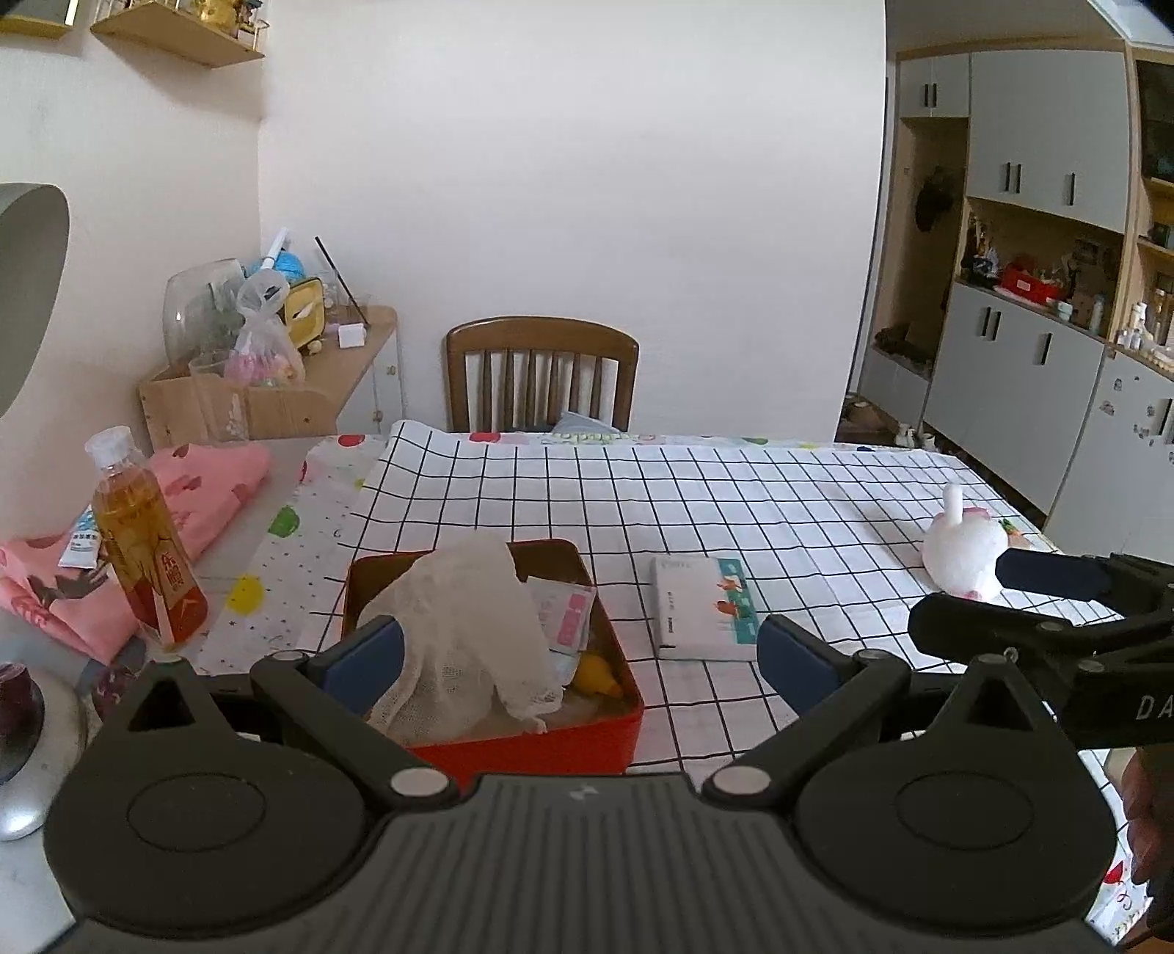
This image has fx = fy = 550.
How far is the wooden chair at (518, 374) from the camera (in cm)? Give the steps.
True size ≈ 45.0 cm
Opposite edges: (445, 374), (635, 374)
Apparent size = 635 − 445 = 190 px
Depth = focal length × true size ÷ apparent size = 550 × 45.0 ÷ 190 = 130.3 cm
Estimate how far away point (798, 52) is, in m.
1.005
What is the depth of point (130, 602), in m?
0.343
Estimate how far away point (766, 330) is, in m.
1.404
